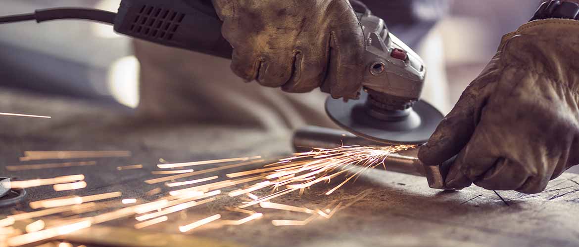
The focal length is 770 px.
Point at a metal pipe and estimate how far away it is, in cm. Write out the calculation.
Position in the image: (392, 161)
Edge pixels: (296, 131), (454, 188)
Apparent size = sqrt((454 - 296)^2 + (188 - 131)^2) = 168 px
Actual size: about 18.5 cm
Distance = focal length * actual size / apparent size = 770 * 18.5 / 168 = 84.8 cm
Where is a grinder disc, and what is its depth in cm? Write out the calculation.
Position in the image: (383, 128)
Edge pixels: (327, 114), (435, 129)
Apparent size = sqrt((435 - 327)^2 + (129 - 114)^2) = 109 px
Actual size: about 11.6 cm
Distance = focal length * actual size / apparent size = 770 * 11.6 / 109 = 81.9 cm
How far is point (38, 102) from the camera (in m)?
1.08
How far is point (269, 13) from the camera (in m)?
0.74
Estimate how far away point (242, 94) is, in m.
1.12
